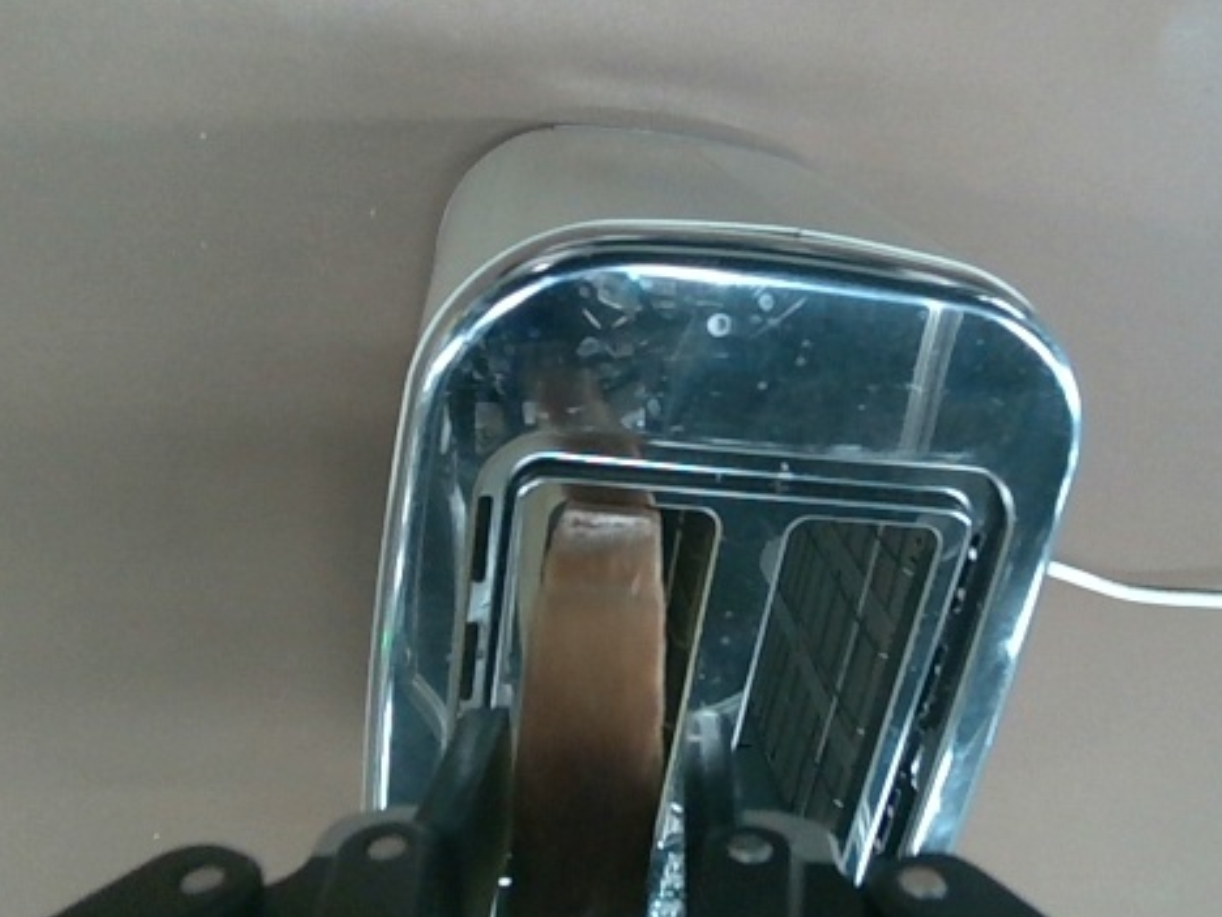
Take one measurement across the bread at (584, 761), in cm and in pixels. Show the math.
Actual span ~ 2.0 cm
Opposite edges: (516, 759), (662, 765)
Span in the image = sqrt((662 - 516)**2 + (765 - 759)**2) = 146 px
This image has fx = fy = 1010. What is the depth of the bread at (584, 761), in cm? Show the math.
Depth = focal length * actual span / span in the image = 1010 * 2.0 / 146 = 13.8 cm
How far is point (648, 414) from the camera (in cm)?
20.5
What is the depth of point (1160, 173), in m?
0.403
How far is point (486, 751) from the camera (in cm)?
14.5
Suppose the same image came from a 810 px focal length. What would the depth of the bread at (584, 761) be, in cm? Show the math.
Depth = focal length * actual span / span in the image = 810 * 2.0 / 146 = 11.1 cm
